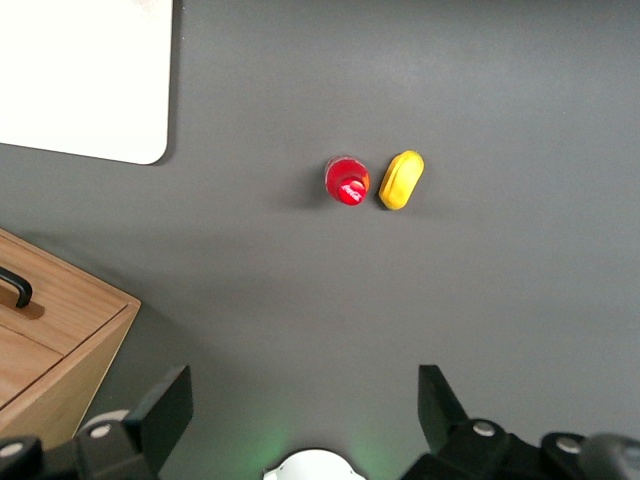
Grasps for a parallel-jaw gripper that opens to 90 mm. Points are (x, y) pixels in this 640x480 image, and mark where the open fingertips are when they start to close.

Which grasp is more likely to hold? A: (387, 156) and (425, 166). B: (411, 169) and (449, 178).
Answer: A

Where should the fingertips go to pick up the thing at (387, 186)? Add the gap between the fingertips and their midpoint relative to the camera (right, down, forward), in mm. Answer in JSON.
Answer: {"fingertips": [[379, 169], [416, 187]], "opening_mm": 57, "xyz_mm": [102, -86, 535]}

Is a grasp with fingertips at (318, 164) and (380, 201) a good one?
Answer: Yes

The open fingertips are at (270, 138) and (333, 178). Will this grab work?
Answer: No

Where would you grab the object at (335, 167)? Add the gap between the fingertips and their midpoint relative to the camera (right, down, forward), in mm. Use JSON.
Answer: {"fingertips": [[324, 192], [369, 168]], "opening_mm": 52, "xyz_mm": [23, -62, 400]}

